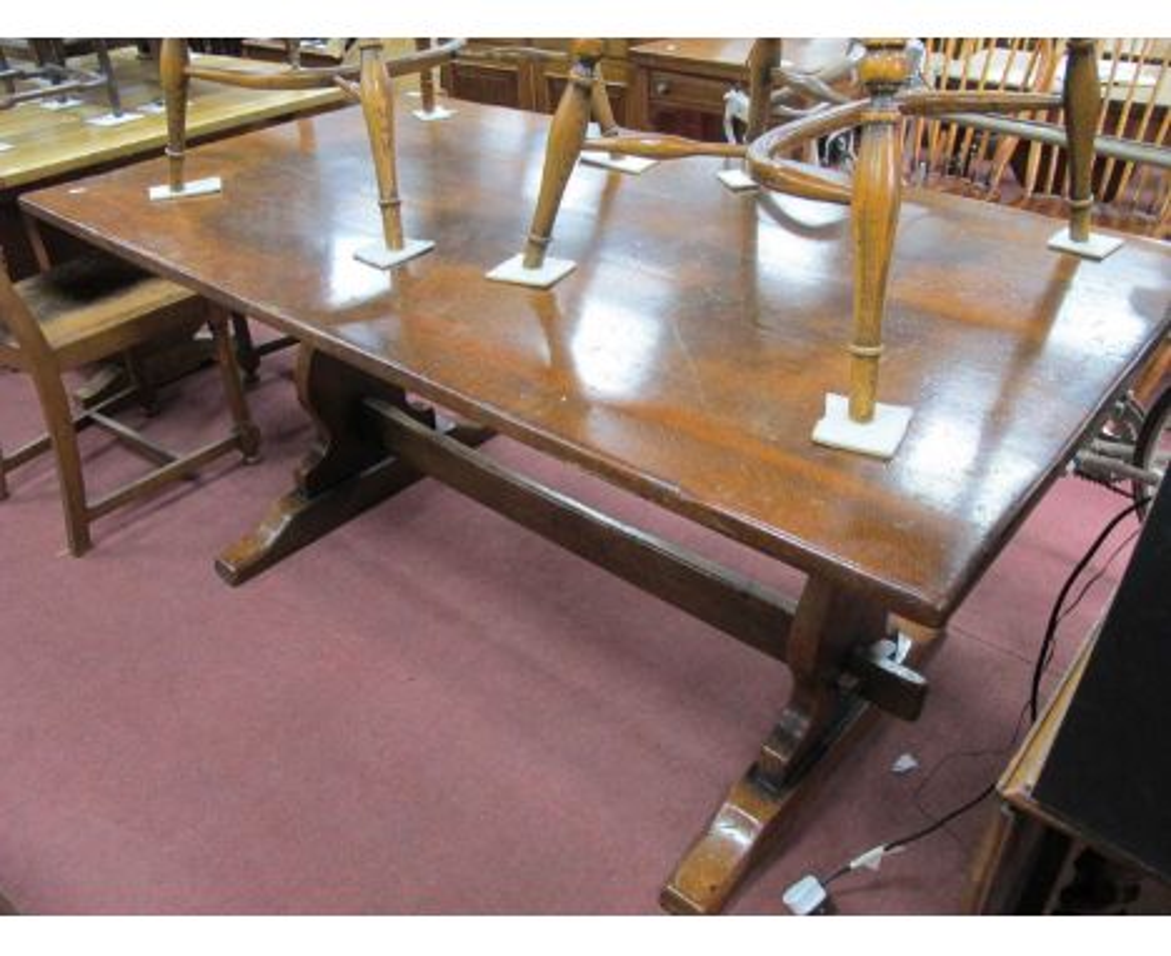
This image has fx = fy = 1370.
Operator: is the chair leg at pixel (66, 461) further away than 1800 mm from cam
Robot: yes
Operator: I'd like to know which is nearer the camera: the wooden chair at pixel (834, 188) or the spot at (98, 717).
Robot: the wooden chair at pixel (834, 188)
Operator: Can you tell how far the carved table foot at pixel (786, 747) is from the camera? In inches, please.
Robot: 87.1 in
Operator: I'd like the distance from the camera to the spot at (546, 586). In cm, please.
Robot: 273.3 cm
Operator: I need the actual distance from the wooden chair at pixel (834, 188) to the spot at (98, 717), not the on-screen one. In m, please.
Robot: 1.580 m
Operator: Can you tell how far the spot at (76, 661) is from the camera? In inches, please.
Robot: 100.8 in
